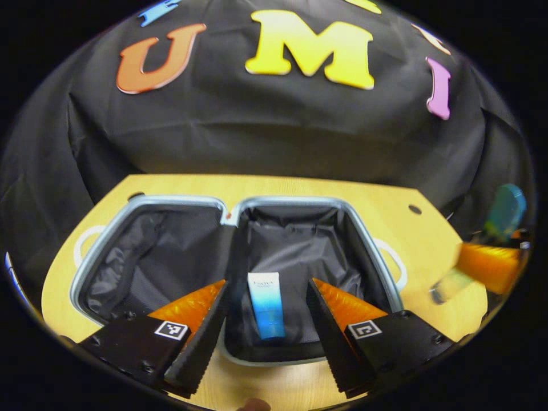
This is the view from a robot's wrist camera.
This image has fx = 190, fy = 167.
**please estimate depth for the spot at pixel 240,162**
Estimated at 19.3 inches.

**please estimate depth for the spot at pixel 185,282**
Estimated at 7.7 inches.

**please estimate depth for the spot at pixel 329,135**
Estimated at 17.1 inches.

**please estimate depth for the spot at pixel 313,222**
Estimated at 13.9 inches.

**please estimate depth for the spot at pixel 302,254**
Estimated at 11.3 inches.

